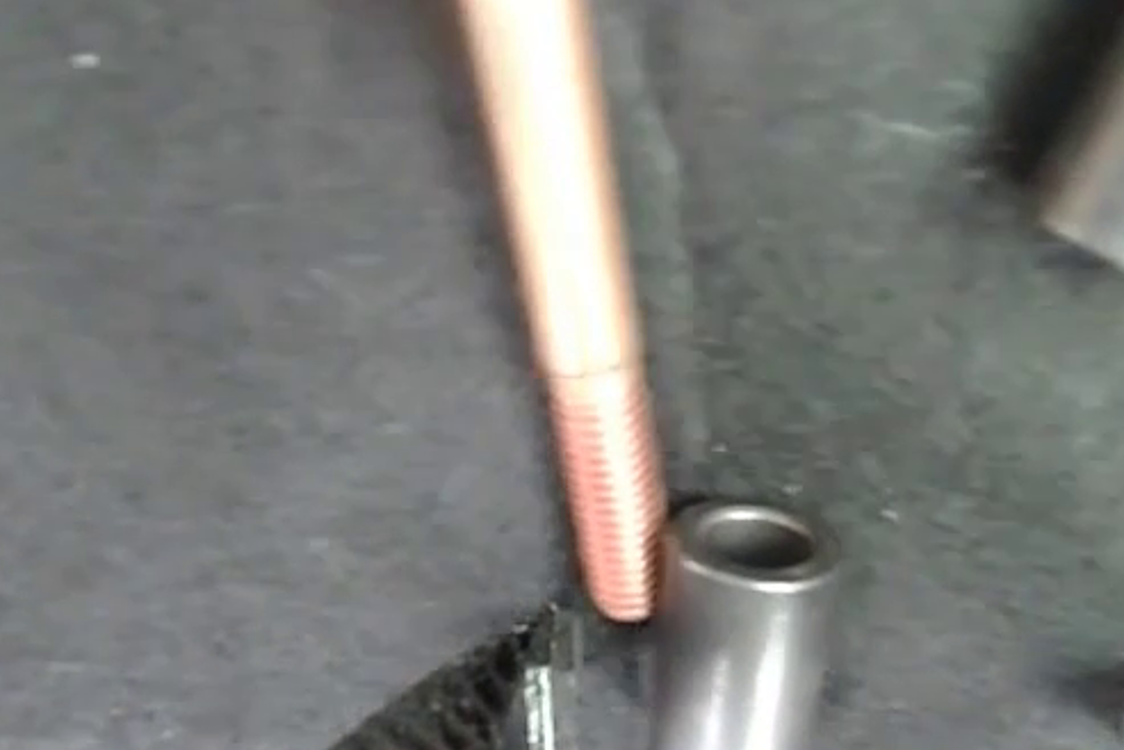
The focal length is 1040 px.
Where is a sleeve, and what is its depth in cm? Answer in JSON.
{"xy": [746, 671], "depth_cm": 11.6}
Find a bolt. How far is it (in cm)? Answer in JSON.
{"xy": [564, 283], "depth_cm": 10.1}
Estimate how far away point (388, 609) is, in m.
0.13
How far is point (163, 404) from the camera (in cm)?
11.9
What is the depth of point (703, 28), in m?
0.09
